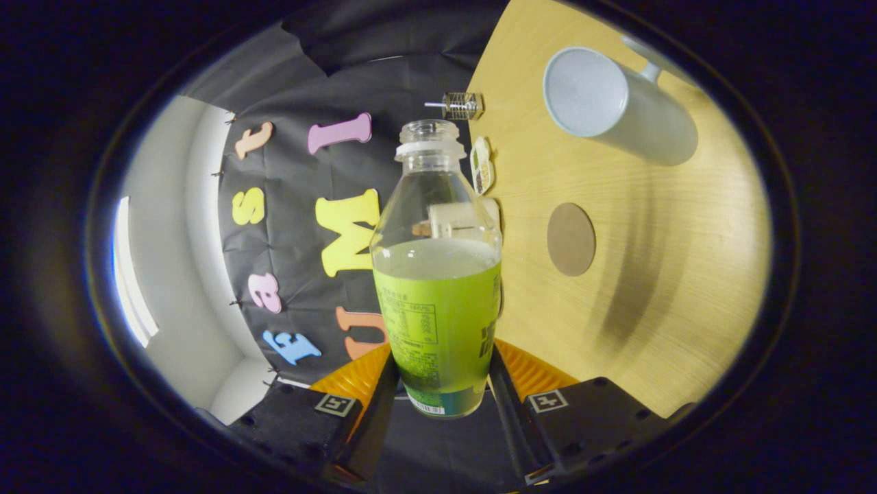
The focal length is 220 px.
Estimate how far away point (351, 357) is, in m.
0.900
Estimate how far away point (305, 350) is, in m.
0.885
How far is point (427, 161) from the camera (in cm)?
9.3
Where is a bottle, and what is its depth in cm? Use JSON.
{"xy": [436, 241], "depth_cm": 8.7}
